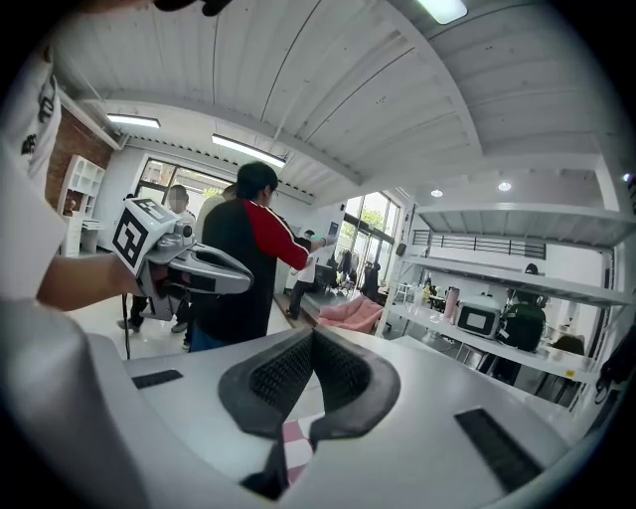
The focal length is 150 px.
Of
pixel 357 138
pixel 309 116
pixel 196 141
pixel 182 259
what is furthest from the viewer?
pixel 196 141

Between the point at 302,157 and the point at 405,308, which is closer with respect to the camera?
the point at 405,308

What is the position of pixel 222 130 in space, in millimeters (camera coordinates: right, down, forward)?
(-1631, -2084, 1901)

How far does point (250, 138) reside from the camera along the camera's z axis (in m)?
2.11

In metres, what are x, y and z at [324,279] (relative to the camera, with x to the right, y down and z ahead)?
(0.215, 0.828, 4.428)

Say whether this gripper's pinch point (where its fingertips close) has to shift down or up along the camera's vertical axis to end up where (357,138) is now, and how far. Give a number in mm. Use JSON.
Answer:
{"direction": "up", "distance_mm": 1597}

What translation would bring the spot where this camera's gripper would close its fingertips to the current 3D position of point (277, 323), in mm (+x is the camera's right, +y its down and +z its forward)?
(-675, 1185, 2309)

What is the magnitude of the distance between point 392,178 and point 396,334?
2726 mm

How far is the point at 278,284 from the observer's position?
3.70 meters

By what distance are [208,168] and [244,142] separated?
1.56m

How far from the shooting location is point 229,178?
3333 millimetres

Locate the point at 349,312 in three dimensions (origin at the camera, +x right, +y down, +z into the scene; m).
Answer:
(0.476, 0.901, 2.121)

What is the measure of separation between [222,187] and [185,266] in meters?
4.36

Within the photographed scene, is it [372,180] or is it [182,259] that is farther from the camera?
[372,180]

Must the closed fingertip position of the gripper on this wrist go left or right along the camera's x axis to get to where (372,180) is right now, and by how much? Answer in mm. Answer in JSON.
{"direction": "right", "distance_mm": 987}

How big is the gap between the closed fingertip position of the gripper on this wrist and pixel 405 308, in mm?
1282

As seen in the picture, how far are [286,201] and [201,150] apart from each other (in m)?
2.49

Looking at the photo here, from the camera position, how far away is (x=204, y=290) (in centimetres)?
15.8

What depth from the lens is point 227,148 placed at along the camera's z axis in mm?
2476

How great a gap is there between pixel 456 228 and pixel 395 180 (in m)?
1.26

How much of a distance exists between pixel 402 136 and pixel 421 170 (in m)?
0.54

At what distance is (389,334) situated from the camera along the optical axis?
7.786 ft

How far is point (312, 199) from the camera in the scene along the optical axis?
4.27 metres

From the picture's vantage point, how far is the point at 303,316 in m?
2.76

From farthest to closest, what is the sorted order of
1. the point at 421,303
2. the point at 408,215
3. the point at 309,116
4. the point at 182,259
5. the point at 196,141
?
1. the point at 196,141
2. the point at 309,116
3. the point at 408,215
4. the point at 421,303
5. the point at 182,259

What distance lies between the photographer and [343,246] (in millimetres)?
5151
